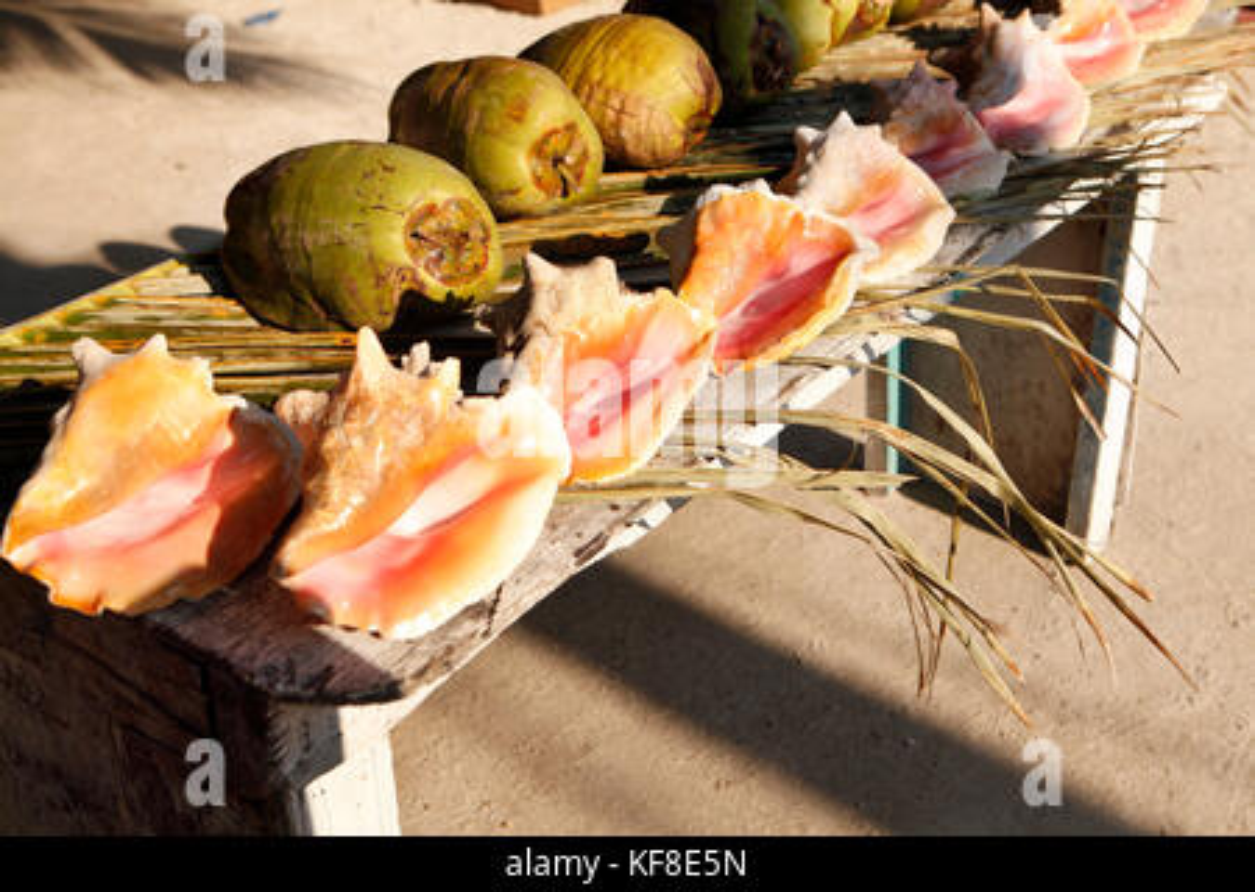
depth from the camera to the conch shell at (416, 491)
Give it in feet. Depth: 4.3 feet.
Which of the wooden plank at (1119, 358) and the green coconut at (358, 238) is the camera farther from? The wooden plank is further.
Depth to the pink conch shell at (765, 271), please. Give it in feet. The depth is 5.2 feet.
